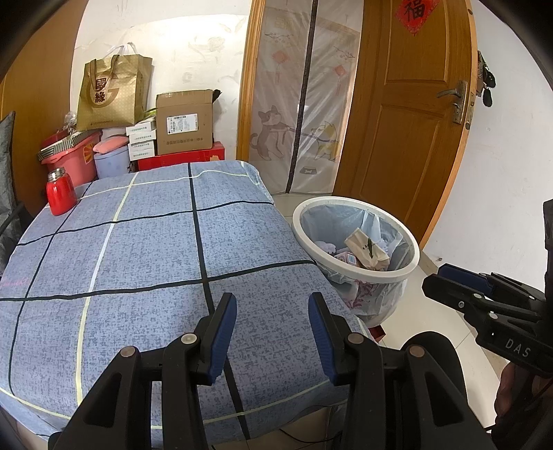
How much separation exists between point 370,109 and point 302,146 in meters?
0.561

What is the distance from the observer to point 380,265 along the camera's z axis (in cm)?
36.1

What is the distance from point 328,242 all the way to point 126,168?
2.860 feet

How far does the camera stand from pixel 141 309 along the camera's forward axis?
0.608 feet

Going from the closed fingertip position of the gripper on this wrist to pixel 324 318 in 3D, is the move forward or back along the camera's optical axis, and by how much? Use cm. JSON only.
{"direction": "back", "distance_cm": 3.7}

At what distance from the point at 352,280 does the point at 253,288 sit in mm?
136

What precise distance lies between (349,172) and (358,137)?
0.265 metres

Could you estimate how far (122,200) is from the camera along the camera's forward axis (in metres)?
0.362

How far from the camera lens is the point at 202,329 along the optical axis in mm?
83

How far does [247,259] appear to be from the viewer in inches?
10.46

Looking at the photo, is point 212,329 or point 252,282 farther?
point 252,282

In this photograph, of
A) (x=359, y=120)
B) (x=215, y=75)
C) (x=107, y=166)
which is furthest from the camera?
(x=359, y=120)

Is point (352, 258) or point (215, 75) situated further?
point (215, 75)

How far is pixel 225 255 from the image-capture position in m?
0.270

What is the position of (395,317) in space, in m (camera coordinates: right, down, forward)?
(0.557, 0.344, 0.818)

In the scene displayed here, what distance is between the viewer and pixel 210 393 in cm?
13.5

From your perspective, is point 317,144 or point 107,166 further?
point 317,144

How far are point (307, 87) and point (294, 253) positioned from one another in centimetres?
135.4

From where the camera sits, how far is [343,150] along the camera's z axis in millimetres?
1467

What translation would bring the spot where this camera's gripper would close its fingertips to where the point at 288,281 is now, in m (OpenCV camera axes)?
(0.016, 0.011, 0.111)

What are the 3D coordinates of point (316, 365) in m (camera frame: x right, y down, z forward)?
(0.039, 0.113, 0.169)

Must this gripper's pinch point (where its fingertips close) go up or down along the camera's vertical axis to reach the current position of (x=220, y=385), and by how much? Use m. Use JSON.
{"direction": "down", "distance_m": 0.083}

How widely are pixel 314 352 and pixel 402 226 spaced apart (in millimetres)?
335

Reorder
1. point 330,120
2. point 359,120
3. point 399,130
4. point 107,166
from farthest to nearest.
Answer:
point 330,120 > point 359,120 > point 399,130 > point 107,166

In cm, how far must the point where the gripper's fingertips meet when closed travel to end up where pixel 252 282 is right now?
10.8

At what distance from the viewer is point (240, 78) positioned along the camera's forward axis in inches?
31.38

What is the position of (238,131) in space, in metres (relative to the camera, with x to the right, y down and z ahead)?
(-0.180, -0.560, 0.964)
